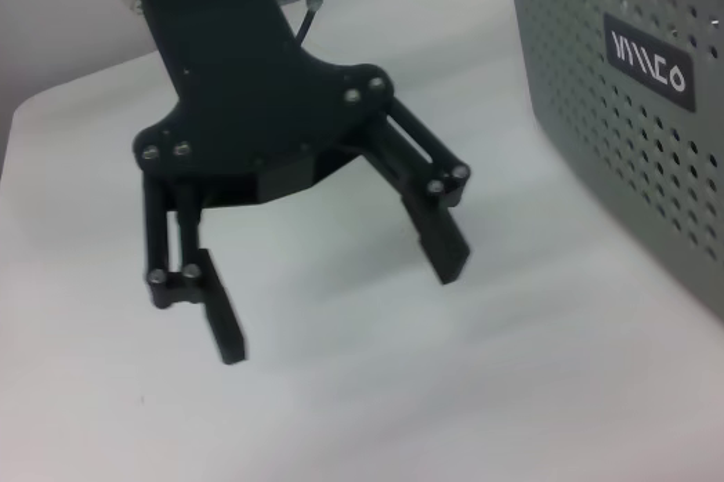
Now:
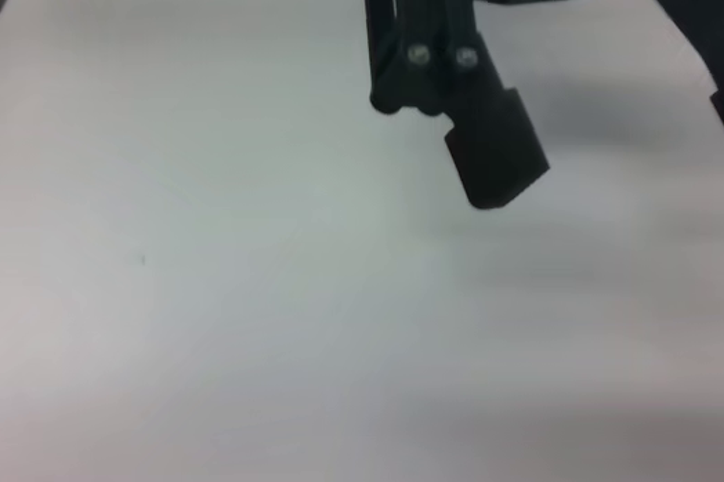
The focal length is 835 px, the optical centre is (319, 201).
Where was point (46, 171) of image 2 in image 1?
[56, 359]
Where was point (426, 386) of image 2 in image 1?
[361, 419]
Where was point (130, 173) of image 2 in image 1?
[118, 340]
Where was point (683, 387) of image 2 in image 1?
[531, 363]
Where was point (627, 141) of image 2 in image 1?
[469, 203]
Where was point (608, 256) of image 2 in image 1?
[468, 290]
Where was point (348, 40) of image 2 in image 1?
hidden
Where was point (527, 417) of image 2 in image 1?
[432, 418]
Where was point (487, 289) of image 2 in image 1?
[390, 340]
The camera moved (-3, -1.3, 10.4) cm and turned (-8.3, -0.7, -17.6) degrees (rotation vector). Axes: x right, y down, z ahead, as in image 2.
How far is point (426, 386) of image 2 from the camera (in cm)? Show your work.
Same point in image 1: (361, 419)
Lens distortion: small
With the camera's turn undone = (361, 419) rotated by (8.3, 0.7, 17.6) degrees = (322, 299)
Shift in x = 322 - 426 = -104 px
Pixels from centre = 322 - 319 = 3 px
Depth = (focal length * move right - pixels from centre * move ahead) / shift = (835 * (-3) - 3 * 10.4) / (-104) = (-2505 - 31.2) / (-104) = -2536.2 / (-104) = 24.4 cm
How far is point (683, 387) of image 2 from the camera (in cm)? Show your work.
Same point in image 1: (531, 363)
Lens distortion: small
With the camera's turn undone = (531, 363) rotated by (8.3, 0.7, 17.6) degrees = (497, 299)
Shift in x = 497 - 683 = -186 px
Pixels from centre = 497 - 319 = 178 px
Depth = (focal length * move right - pixels from centre * move ahead) / shift = (835 * (-3) - 178 * 10.4) / (-186) = (-2505 - 1851.2) / (-186) = -4356.2 / (-186) = 23.4 cm
